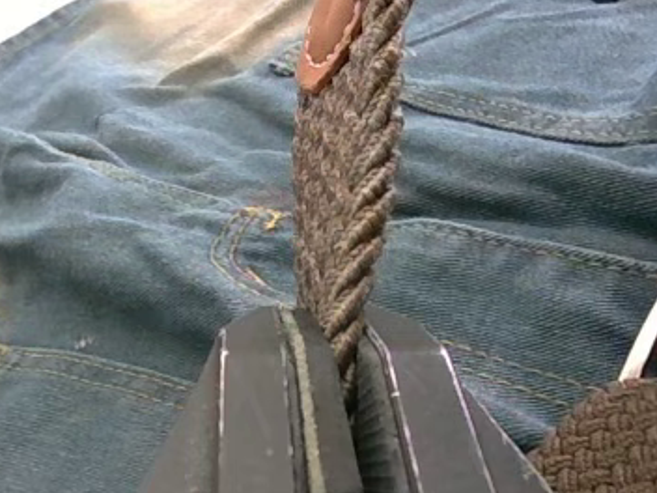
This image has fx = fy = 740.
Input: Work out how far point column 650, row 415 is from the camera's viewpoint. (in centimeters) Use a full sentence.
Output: Seen from the camera, point column 650, row 415 lies at a depth of 13.0 centimetres.
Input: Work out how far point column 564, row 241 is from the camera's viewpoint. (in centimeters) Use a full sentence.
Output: Seen from the camera, point column 564, row 241 lies at a depth of 21.1 centimetres.
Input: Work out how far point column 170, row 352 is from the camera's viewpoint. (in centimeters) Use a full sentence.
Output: Seen from the camera, point column 170, row 352 lies at a depth of 22.6 centimetres.
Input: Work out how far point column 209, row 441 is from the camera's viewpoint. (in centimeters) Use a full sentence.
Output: Seen from the camera, point column 209, row 441 lies at a depth of 6.5 centimetres.
